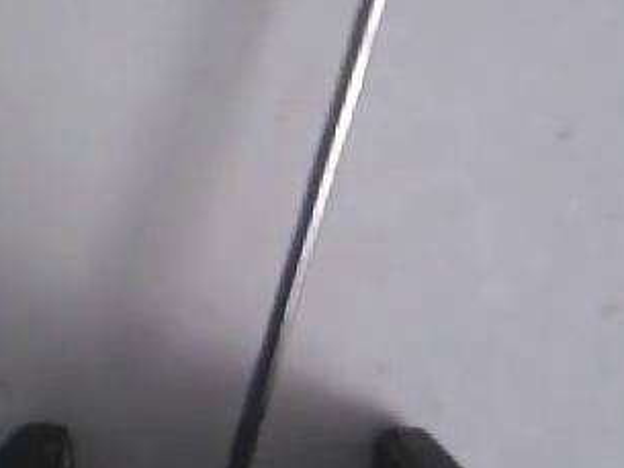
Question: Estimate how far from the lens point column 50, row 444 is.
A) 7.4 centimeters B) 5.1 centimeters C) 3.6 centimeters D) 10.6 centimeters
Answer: D) 10.6 centimeters

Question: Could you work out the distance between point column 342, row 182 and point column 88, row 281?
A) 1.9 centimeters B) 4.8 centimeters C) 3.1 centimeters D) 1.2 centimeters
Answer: C) 3.1 centimeters

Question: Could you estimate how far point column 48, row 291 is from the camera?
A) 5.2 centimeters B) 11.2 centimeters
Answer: B) 11.2 centimeters

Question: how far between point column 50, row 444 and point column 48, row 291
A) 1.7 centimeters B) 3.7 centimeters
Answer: A) 1.7 centimeters

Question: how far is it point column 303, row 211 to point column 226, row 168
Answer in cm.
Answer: 1.0 centimeters.

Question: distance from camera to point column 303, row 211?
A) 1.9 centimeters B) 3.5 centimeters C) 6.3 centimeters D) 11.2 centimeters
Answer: D) 11.2 centimeters

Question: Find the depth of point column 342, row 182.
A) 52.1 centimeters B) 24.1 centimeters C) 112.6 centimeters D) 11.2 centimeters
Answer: D) 11.2 centimeters

